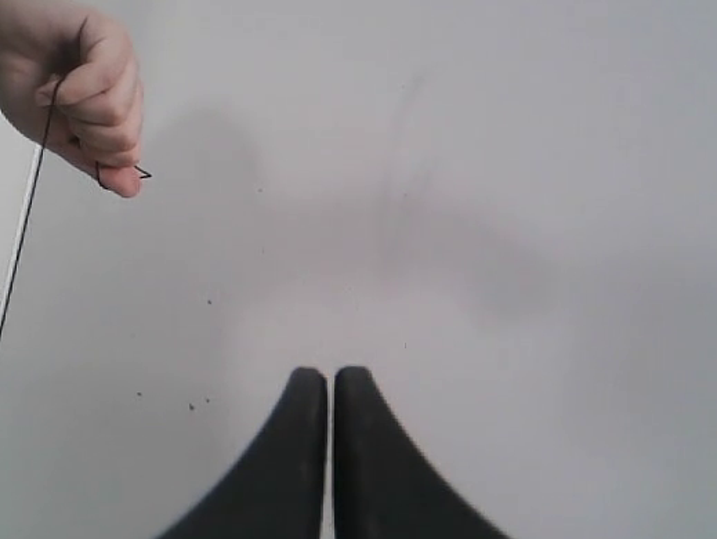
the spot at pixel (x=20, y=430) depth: 107.4 cm
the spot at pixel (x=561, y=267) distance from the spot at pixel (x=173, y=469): 57.2 cm
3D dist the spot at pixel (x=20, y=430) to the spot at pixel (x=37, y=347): 12.8 cm
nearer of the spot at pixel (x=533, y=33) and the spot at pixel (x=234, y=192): the spot at pixel (x=533, y=33)
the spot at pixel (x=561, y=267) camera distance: 76.5 cm
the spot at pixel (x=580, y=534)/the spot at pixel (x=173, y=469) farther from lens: the spot at pixel (x=173, y=469)
